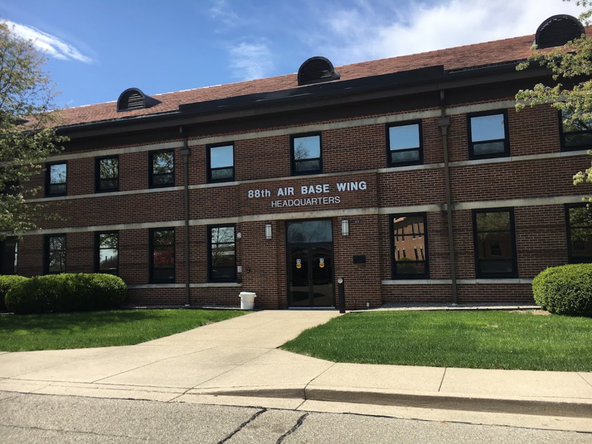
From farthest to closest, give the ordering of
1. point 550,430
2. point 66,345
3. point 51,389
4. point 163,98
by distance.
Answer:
point 163,98 > point 66,345 > point 51,389 > point 550,430

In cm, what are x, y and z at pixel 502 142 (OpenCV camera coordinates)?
(616, -236, 1373)

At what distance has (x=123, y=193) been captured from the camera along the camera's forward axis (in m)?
17.3

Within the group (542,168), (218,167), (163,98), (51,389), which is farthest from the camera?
(163,98)

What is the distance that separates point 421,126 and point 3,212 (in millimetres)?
12919

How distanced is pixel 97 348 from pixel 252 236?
724 centimetres

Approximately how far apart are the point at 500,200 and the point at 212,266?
9.65 m

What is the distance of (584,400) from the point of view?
187 inches

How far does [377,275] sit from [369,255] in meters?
0.65

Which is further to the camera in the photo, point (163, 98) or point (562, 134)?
point (163, 98)

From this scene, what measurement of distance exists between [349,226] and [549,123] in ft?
21.2

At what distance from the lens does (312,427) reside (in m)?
4.58

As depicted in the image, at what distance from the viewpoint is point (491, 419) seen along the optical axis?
15.4 feet

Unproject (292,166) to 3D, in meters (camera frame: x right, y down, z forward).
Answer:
(-0.13, -1.87, 15.55)

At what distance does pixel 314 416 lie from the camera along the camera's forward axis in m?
4.91

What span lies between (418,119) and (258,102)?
17.3 ft

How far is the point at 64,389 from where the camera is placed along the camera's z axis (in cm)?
623

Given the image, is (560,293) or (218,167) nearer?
(560,293)

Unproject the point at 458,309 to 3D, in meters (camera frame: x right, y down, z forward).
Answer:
(4.44, 2.40, 12.60)

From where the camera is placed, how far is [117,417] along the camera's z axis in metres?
5.01

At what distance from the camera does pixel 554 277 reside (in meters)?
11.1

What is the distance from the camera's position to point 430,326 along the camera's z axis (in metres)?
9.47
